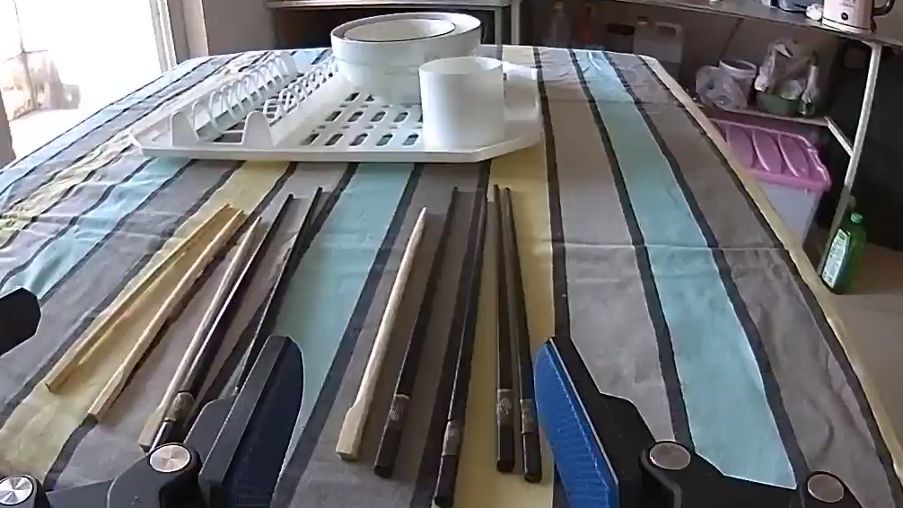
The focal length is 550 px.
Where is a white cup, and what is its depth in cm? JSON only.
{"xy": [460, 89], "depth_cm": 40.8}
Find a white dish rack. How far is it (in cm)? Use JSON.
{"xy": [365, 126], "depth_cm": 49.9}
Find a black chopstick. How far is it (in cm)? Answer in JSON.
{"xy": [385, 458], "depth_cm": 19.5}
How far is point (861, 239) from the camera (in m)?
1.171
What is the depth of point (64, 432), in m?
0.201
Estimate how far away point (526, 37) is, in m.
1.489
